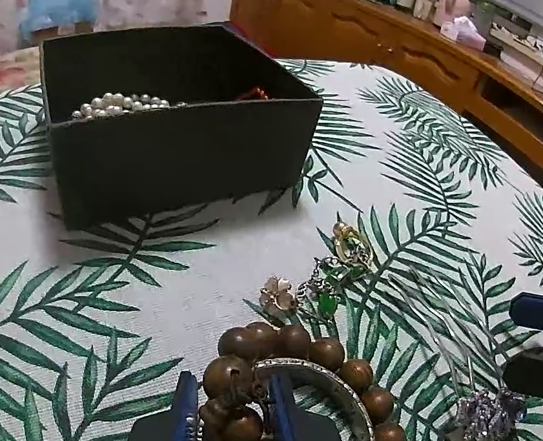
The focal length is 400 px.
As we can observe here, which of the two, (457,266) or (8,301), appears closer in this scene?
(8,301)

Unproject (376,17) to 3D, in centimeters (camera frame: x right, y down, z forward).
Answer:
(42.0, -81.4, 139.1)

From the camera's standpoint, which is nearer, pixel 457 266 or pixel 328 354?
pixel 328 354

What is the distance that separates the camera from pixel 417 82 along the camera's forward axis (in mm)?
1325

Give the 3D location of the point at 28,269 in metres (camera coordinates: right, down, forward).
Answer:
(-0.103, 0.018, 0.146)

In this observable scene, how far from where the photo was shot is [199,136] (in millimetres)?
167

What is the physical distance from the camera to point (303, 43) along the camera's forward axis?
1.74 metres

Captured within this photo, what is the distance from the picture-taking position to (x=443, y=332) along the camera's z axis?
0.17m

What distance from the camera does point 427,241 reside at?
221mm

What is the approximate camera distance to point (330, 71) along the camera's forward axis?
1.300ft

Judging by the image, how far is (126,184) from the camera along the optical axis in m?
0.17

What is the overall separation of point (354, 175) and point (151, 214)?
0.13m

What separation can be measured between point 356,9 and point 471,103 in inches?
24.62

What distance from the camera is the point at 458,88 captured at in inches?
47.09

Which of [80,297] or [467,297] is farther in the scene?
[467,297]

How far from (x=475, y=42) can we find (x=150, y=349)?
5.048 ft

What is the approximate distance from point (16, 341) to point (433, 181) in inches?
10.86
